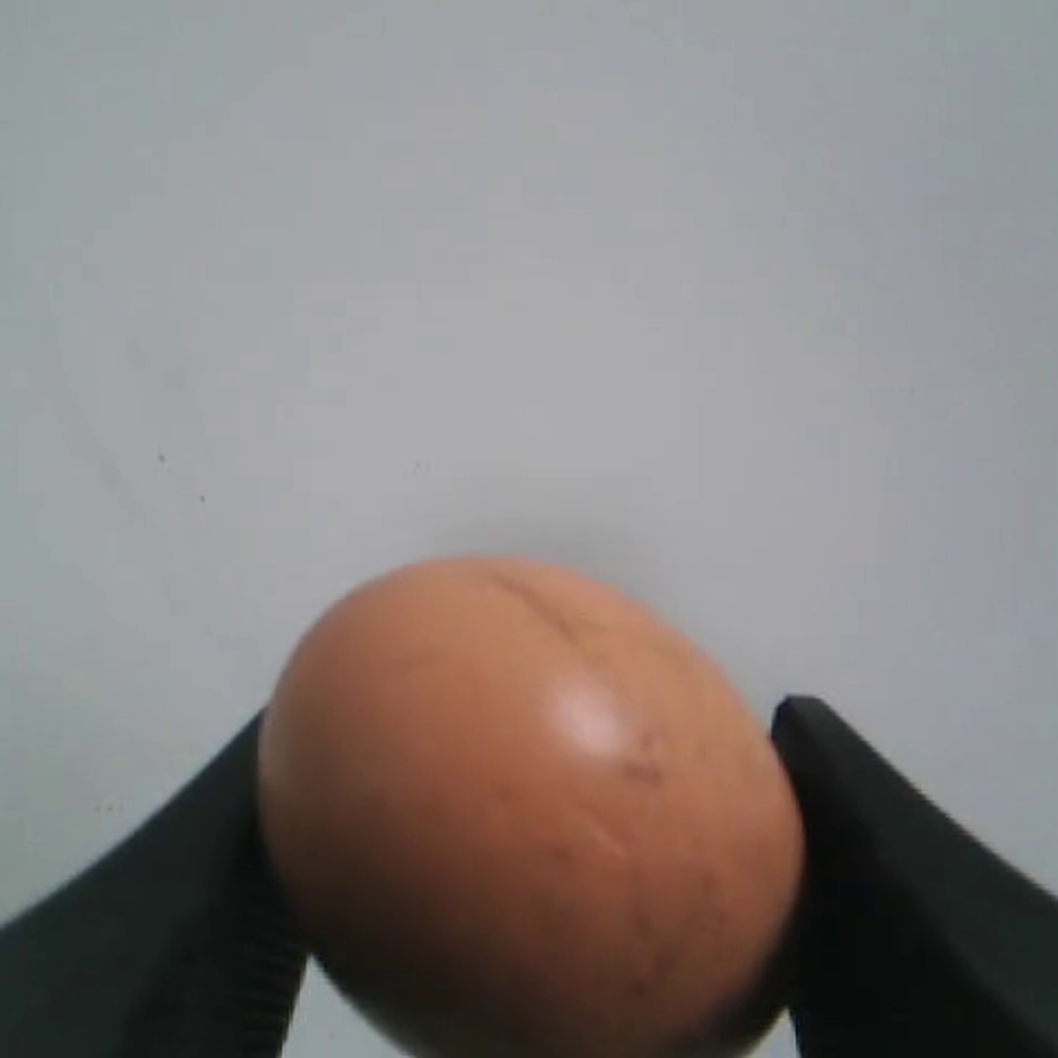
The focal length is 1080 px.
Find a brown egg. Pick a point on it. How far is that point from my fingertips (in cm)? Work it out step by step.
Where the fingertips would meet: pixel (549, 770), depth ≈ 12.0 cm
Brown egg: pixel (536, 827), depth ≈ 8.1 cm
Forward = object depth − fingertip depth = 8.1 − 12.0 = -3.9 cm
Right of the fingertips ≈ -0.1 cm
Down from the fingertips ≈ -0.6 cm
Straight-line distance = √(forward² + right² + down²) = √((-3.9)² + (-0.1)² + (-0.6)²) = 3.9 cm
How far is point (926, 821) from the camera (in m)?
0.090
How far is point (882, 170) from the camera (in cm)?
32.9
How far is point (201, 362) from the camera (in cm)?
36.0
